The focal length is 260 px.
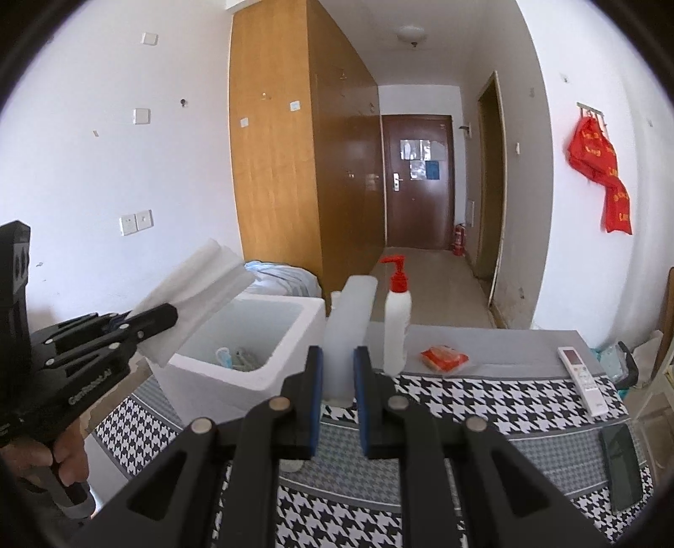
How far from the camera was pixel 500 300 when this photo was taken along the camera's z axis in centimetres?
174.9

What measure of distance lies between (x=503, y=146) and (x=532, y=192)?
2.182 feet

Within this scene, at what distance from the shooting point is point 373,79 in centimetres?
263.9

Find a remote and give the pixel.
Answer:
[584,377]

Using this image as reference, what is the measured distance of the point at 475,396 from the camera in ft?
1.110

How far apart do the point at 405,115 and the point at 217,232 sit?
3.152 m

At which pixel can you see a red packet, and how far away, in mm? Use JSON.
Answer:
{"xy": [445, 357], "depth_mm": 402}

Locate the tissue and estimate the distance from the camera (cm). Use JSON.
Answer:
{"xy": [198, 278], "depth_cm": 18.6}

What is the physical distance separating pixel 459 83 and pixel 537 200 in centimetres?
279.7

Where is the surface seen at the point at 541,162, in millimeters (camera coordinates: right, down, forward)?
(1076, -656, 916)

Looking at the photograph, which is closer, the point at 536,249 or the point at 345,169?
the point at 536,249

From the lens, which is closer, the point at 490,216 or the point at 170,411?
the point at 170,411

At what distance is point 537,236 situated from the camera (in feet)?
3.563

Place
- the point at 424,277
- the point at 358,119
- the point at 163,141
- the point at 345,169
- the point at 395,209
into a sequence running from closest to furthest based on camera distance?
the point at 163,141 → the point at 345,169 → the point at 358,119 → the point at 424,277 → the point at 395,209

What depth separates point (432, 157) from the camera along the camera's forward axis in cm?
315.6

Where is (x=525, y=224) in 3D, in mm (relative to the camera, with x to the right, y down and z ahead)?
(1167, -384, 1258)

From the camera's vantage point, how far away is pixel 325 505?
0.211m

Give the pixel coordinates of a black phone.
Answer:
(621, 460)

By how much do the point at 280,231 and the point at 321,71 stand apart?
1094mm

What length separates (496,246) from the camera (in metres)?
2.339

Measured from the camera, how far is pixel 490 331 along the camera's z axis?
0.487 meters
